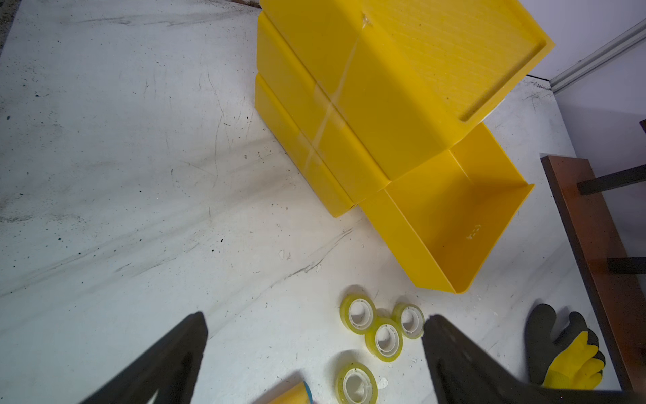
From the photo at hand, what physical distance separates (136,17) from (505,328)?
752 mm

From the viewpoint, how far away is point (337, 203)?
0.984ft

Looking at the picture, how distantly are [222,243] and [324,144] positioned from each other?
0.18m

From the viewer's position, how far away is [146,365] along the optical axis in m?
0.07

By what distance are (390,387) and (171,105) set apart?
0.48m

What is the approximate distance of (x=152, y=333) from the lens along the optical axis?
0.823 ft

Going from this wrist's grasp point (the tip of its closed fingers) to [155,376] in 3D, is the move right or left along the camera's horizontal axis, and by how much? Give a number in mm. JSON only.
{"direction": "left", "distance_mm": 47}

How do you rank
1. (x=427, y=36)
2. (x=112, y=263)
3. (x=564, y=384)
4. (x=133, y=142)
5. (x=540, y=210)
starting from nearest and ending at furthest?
1. (x=427, y=36)
2. (x=112, y=263)
3. (x=133, y=142)
4. (x=564, y=384)
5. (x=540, y=210)

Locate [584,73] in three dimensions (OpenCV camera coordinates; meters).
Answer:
(0.690, -0.302, 0.585)

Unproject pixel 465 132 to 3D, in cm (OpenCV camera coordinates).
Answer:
(9.3, -3.9, 14.3)

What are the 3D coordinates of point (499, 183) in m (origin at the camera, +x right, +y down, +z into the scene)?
(0.249, -0.019, 0.310)

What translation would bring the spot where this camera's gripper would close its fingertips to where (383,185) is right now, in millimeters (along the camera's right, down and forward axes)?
(60, -62, 115)

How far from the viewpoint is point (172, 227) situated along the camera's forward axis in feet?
0.93

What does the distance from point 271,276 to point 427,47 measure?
27.8 cm

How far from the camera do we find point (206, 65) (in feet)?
1.17

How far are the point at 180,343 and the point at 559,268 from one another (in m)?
0.66

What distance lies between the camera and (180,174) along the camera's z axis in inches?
11.95

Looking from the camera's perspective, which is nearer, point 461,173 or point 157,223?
point 157,223

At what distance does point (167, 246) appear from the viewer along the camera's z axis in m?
0.28

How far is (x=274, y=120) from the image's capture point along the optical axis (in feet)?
1.04

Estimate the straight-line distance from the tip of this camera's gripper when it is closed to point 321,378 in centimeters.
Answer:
24.9

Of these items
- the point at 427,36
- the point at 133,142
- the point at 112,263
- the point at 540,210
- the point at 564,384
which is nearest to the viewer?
the point at 427,36

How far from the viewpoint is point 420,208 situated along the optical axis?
0.995 feet

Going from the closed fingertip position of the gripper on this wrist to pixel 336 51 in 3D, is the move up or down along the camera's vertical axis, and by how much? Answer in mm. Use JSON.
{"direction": "up", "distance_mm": 155}

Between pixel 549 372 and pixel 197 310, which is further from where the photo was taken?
pixel 549 372

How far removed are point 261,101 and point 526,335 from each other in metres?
0.56

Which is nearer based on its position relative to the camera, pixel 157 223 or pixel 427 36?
pixel 427 36
